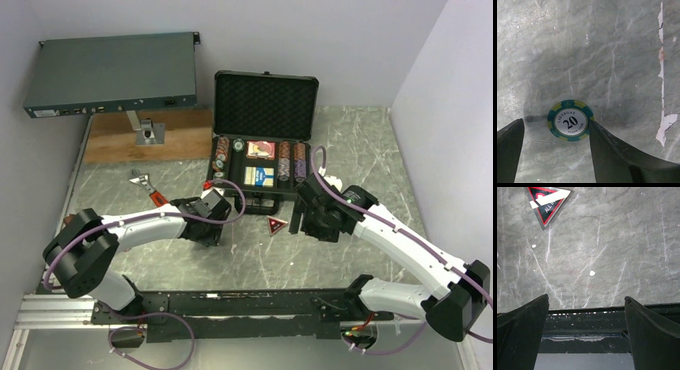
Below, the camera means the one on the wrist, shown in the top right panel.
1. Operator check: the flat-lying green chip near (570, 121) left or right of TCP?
right
